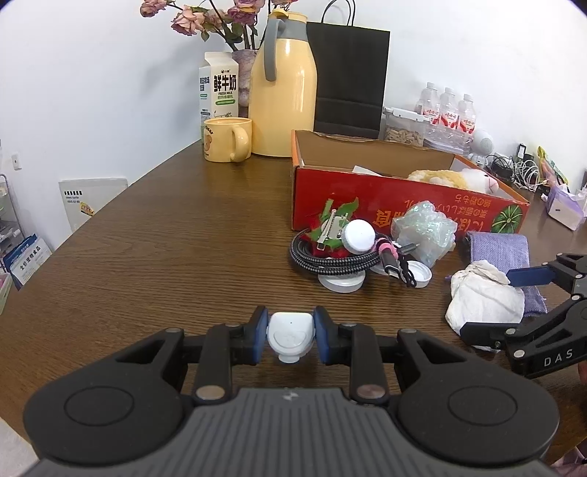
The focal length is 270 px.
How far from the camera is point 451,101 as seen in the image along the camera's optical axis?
62.0cm

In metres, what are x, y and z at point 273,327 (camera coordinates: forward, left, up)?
(0.126, 0.008, -0.039)

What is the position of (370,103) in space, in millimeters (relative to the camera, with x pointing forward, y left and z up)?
(582, -193, 346)

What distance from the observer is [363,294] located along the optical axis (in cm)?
22.1

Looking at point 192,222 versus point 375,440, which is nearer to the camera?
point 375,440

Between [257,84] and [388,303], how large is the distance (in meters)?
0.466

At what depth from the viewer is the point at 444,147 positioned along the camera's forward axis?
60.1 cm

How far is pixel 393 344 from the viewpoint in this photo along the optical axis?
96 mm

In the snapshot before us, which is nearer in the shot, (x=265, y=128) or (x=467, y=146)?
(x=265, y=128)

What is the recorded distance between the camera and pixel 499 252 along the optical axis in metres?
0.243

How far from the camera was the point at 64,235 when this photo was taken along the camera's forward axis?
1.021 meters

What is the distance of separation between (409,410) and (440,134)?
80.1 cm

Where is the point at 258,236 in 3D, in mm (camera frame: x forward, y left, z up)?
(288, 34, 10)

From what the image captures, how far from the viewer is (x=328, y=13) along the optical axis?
1.775 feet

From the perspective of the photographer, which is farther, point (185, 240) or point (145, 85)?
point (145, 85)

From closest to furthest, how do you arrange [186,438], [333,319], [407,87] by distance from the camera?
1. [186,438]
2. [333,319]
3. [407,87]

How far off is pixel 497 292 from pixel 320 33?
25.44 inches

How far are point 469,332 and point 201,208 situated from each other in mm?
321

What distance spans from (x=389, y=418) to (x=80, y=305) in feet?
0.797

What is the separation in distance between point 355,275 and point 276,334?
0.118 m

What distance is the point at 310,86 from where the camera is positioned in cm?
48.2

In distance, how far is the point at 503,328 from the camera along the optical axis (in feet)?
0.457

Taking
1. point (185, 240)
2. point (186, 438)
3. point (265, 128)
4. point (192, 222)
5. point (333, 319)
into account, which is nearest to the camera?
point (186, 438)
